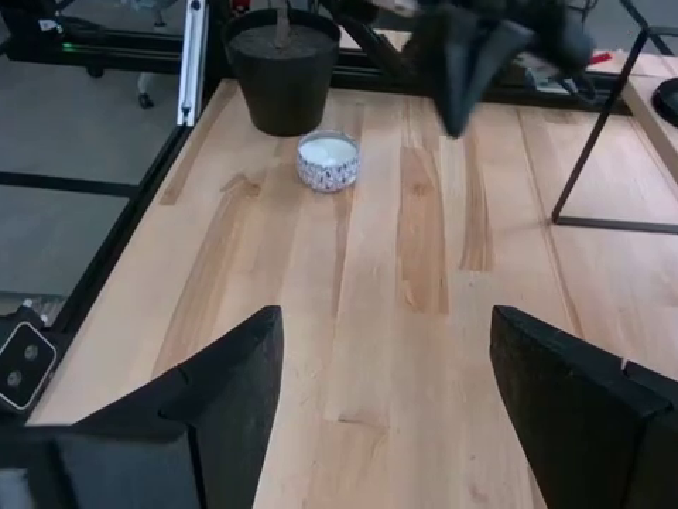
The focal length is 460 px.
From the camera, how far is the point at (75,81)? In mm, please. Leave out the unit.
2175

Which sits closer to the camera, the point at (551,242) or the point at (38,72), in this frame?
point at (551,242)

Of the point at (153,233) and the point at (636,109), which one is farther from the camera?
point at (153,233)

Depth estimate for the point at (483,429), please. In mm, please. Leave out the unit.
300

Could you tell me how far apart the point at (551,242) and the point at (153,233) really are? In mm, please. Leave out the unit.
355

